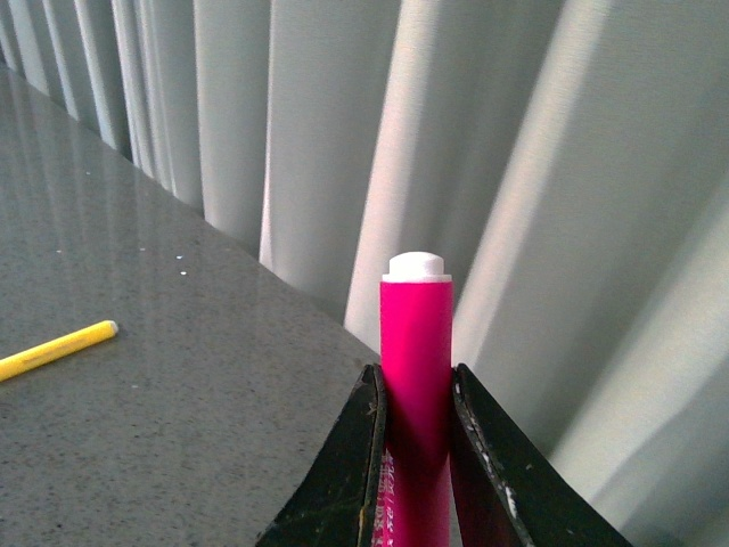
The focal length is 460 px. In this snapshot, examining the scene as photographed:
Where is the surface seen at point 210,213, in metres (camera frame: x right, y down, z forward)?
(-0.209, -0.088, 0.609)

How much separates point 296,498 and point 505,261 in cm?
28.8

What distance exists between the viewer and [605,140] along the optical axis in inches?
10.75

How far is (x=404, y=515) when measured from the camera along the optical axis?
0.09m

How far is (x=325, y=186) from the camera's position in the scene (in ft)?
1.51

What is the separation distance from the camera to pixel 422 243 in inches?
16.21

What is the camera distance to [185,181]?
0.64m

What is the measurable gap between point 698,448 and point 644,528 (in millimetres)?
94

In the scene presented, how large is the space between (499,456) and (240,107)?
51.6cm

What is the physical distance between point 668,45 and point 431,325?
257 mm

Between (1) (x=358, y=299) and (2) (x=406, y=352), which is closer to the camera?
(2) (x=406, y=352)

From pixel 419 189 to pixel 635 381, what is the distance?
0.690 ft

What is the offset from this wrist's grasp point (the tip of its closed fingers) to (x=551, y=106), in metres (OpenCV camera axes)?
(0.101, -0.123, 0.163)

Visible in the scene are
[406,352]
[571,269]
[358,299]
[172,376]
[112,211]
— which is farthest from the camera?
[112,211]

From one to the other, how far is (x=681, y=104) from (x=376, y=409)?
0.930 feet

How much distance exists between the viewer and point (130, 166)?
0.75 meters

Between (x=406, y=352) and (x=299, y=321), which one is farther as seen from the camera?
(x=299, y=321)

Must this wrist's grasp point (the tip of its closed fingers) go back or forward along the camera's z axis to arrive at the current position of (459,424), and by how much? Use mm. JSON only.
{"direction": "back", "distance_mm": 21}

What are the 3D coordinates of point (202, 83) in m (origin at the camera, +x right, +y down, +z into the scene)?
(-0.184, -0.220, 0.508)

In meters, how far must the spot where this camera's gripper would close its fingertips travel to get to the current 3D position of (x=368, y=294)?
0.35

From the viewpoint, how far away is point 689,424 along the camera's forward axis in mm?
296

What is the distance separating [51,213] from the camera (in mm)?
585

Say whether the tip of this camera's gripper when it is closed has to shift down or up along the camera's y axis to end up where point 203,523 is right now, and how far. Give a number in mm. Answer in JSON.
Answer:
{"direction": "down", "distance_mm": 139}

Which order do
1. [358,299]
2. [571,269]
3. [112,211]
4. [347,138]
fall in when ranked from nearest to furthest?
1. [571,269]
2. [347,138]
3. [358,299]
4. [112,211]

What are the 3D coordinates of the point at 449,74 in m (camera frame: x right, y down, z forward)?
(0.060, -0.146, 0.322)

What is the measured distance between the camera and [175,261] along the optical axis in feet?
1.78
